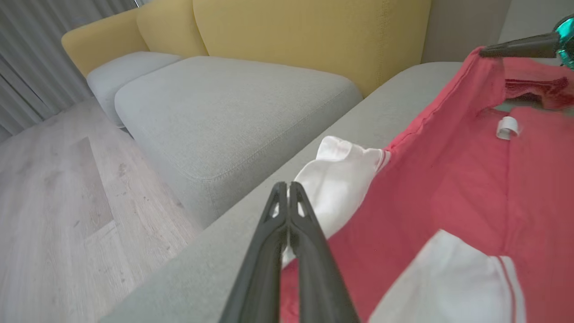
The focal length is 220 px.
Question: Quick one: depth of pixel 226,38, in m? Round it.
Answer: ~1.07 metres.

Question: What depth would a depth sensor at the camera report for the pale wooden floor at 54,188, in m? Round it.
Answer: ~1.18 metres.

Question: Which object, the yellow backrest at 314,41 or pixel 267,114, has more distance to the camera?
Answer: The yellow backrest at 314,41.

Question: Estimate the distance between the camera and pixel 125,174. Answer in m. Round it.
Answer: ~1.13 metres.

Question: I'd like to know which is nearer the camera: pixel 161,236 or the red garment at 448,188.
Answer: The red garment at 448,188.

